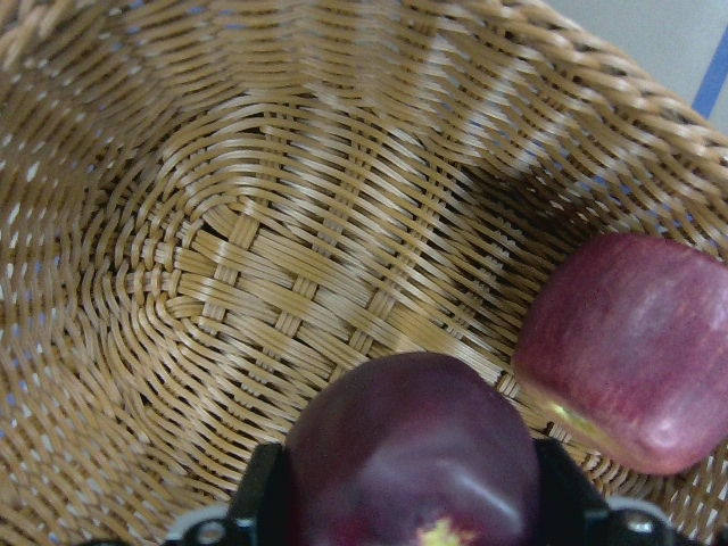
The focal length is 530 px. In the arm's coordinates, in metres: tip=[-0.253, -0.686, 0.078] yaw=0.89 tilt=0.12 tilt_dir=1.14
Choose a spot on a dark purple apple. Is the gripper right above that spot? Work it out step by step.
Dark purple apple: at (620, 355)
Going straight down, the gripper lands at: (405, 463)
Offset right in the picture ≈ 0.072 m
Offset up in the picture ≈ 0.029 m
Picture right, in the arm's axes = (cos(yaw), sin(yaw)) = (cos(0.89), sin(0.89)) = (0.629, 0.777)
Picture up, in the arm's axes = (-sin(yaw), cos(yaw)) = (-0.777, 0.629)
Move = offset right × picture right + offset up × picture up = 0.072 × (0.629, 0.777) + 0.029 × (-0.777, 0.629) = (0.023, 0.074) m
New position = tip + move = (-0.253, -0.686) + (0.023, 0.074) = (-0.230, -0.612) m
Distance to move = √(0.023² + 0.074²) = 0.077 m
Lined up (within 0.02 m)? 0.077 ≥ 0.02, so no
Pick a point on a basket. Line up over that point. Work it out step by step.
Basket: at (264, 196)
Going straight down, the gripper lands at: (405, 463)
Offset right in the picture ≈ -0.042 m
Offset up in the picture ≈ 0.085 m
Picture right, in the arm's axes = (cos(yaw), sin(yaw)) = (cos(0.89), sin(0.89)) = (0.629, 0.777)
Picture up, in the arm's axes = (-sin(yaw), cos(yaw)) = (-0.777, 0.629)
Move = offset right × picture right + offset up × picture up = -0.042 × (0.629, 0.777) + 0.085 × (-0.777, 0.629) = (-0.092, 0.021) m
New position = tip + move = (-0.253, -0.686) + (-0.092, 0.021) = (-0.345, -0.665) m
Distance to move = √((-0.092)² + 0.021²) = 0.094 m
Lined up already (within 0.02 m)? 0.094 ≥ 0.02, so no
